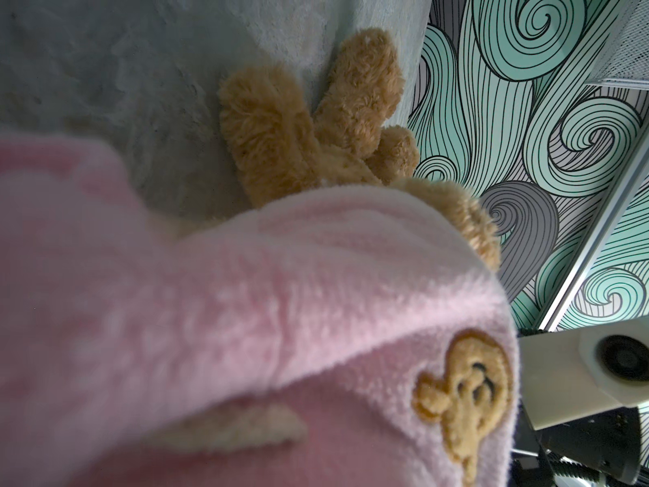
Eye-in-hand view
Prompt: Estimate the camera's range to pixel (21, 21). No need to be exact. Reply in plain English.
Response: The estimated depth of pixel (21, 21) from the camera is 0.09 m.

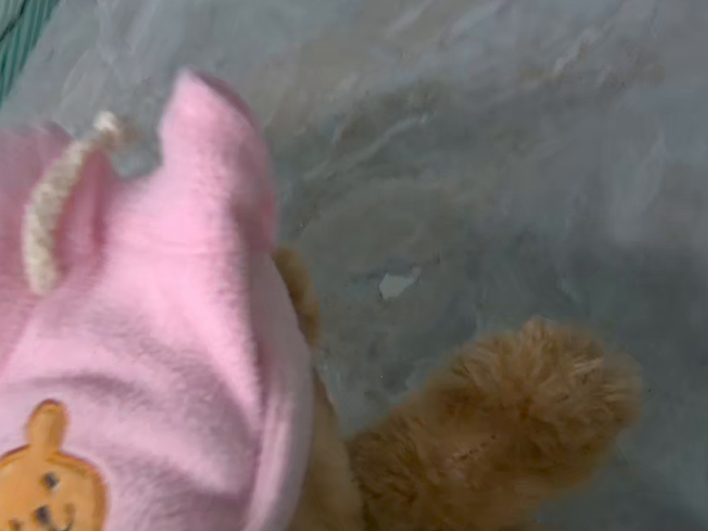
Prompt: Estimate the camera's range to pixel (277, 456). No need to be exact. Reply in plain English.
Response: The estimated depth of pixel (277, 456) from the camera is 0.10 m.

